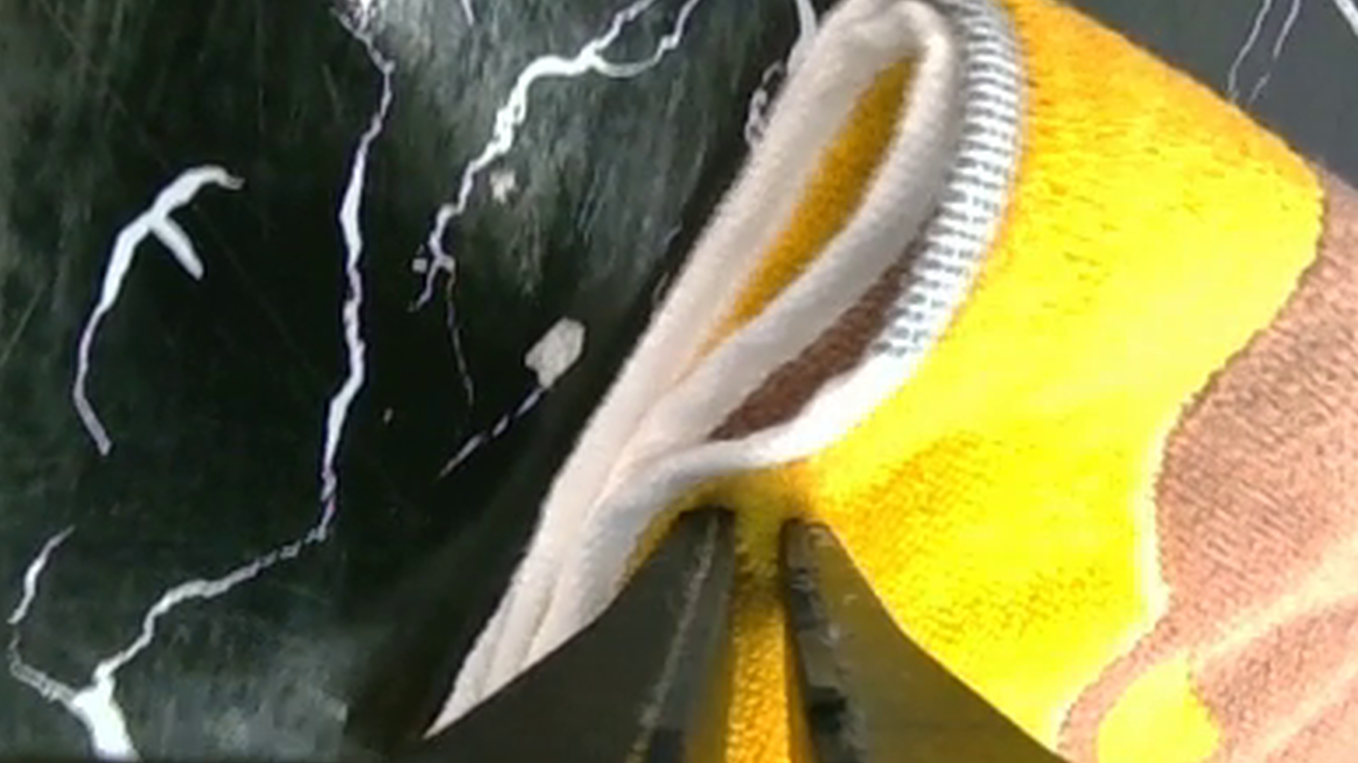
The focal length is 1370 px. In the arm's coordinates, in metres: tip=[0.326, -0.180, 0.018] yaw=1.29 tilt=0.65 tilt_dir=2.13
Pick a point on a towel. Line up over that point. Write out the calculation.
Towel: pixel (1149, 421)
Going straight down, the gripper lands at: (750, 560)
Gap right in the picture ≈ 0.045 m
Gap up in the picture ≈ 0.013 m
Picture right, in the arm's axes = (cos(yaw), sin(yaw)) = (cos(1.29), sin(1.29)) = (0.277, 0.961)
Picture up, in the arm's axes = (-sin(yaw), cos(yaw)) = (-0.961, 0.277)
Move = gap right × picture right + gap up × picture up = 0.045 × (0.277, 0.961) + 0.013 × (-0.961, 0.277) = (0.000, 0.047) m
Target = tip + move = (0.326, -0.180) + (0.000, 0.047) = (0.326, -0.133) m
Distance to move = √(0.000² + 0.047²) = 0.047 m
Lined up to begin with (within 0.02 m)? 0.047 ≥ 0.02, so no
